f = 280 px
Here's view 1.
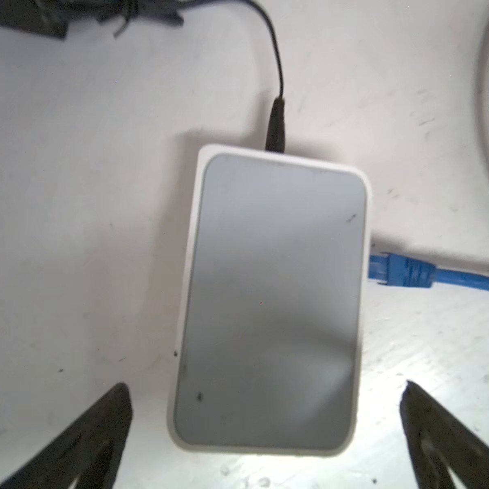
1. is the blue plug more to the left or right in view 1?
right
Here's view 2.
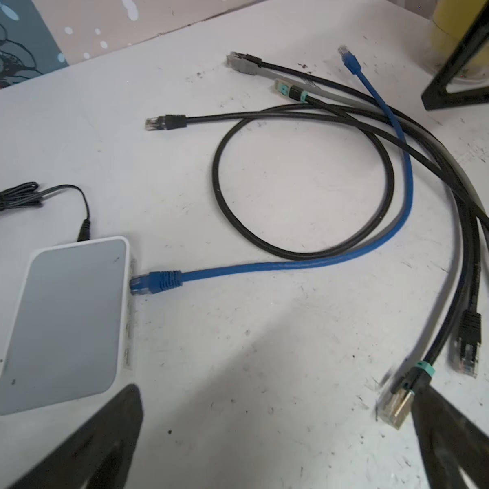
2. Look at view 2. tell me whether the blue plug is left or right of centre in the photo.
left
